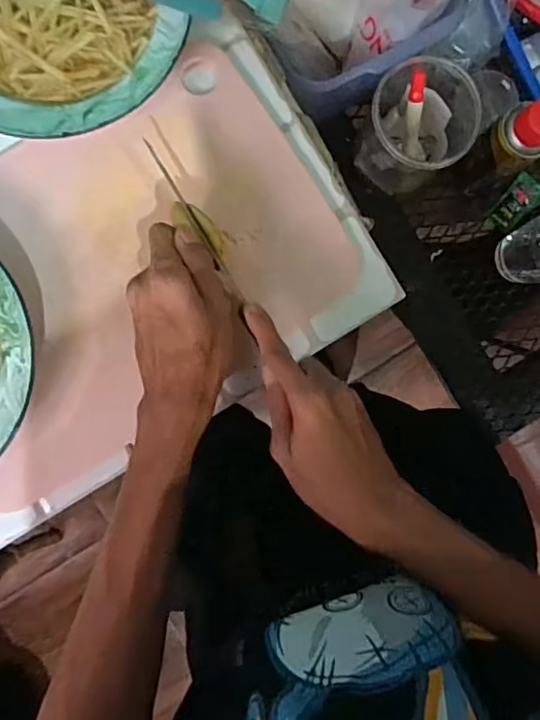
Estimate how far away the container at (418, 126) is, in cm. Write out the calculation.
Edge pixels: (415, 58), (415, 189)
Actual size ~ 13.1 cm
Size in the image = 189 - 58 = 131 px
Focal length ~ 550 px
Depth = focal length * actual size / size in the image = 550 * 13.1 / 131 = 55.0 cm
